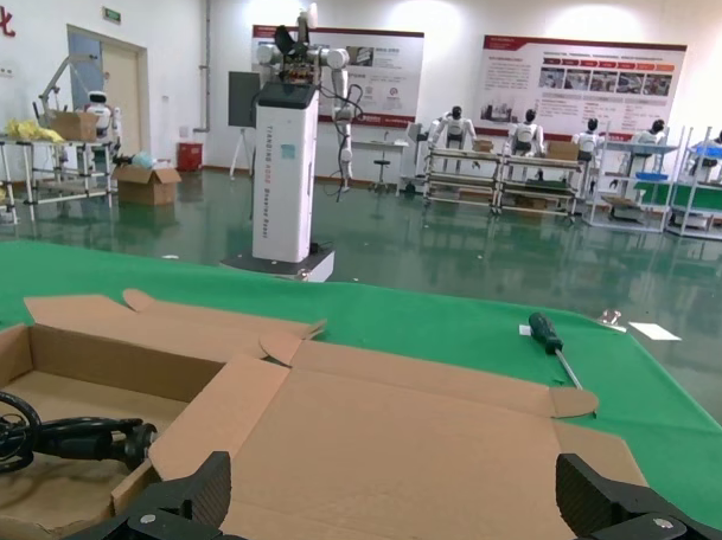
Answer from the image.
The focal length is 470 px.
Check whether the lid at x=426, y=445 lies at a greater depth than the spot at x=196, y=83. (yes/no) no
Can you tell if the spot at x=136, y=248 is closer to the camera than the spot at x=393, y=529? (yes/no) no
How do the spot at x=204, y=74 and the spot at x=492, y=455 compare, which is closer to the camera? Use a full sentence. Between the spot at x=204, y=74 and the spot at x=492, y=455, the one that comes first in depth is the spot at x=492, y=455.
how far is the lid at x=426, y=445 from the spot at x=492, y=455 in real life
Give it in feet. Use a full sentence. The 3D distance between the spot at x=492, y=455 and the lid at x=426, y=445 comes to 0.2 feet.
